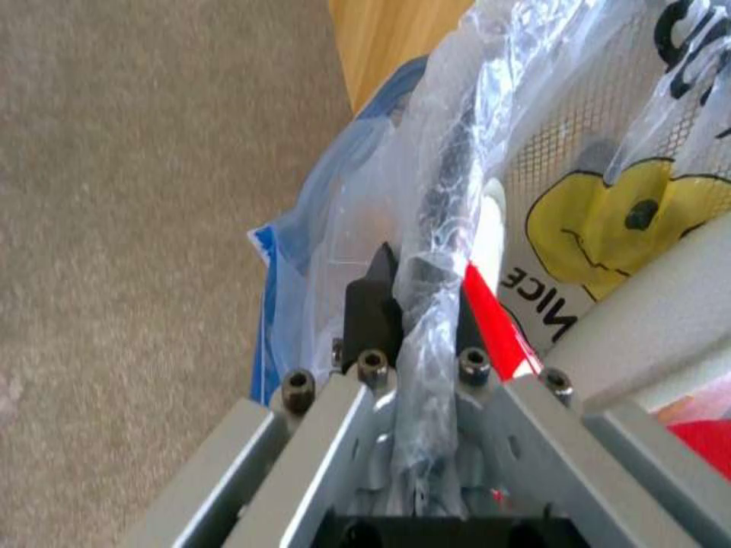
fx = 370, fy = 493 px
pixel x=84, y=191 camera depth: 0.408 m
pixel x=163, y=27 distance to camera: 0.486 m
pixel x=158, y=114-pixel x=68, y=243 closer to camera: pixel x=68, y=243
sensor-to-pixel x=419, y=438 distance: 0.096 m
pixel x=647, y=215 or pixel x=678, y=285 in front: pixel x=678, y=285
